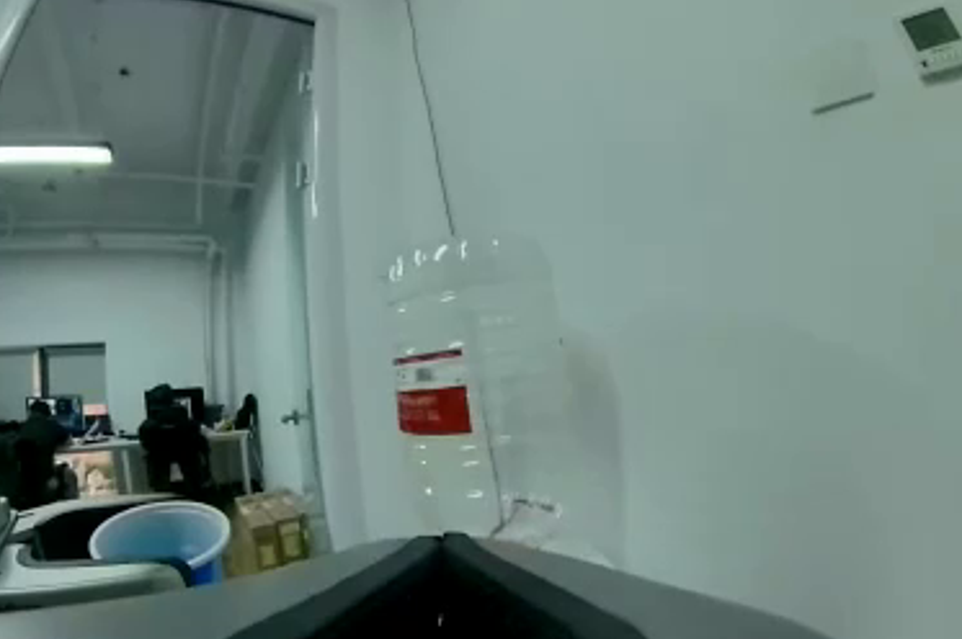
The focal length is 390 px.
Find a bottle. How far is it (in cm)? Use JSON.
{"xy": [465, 387], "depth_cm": 44.5}
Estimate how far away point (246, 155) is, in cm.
320.3
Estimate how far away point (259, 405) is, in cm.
368.2
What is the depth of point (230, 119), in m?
2.763
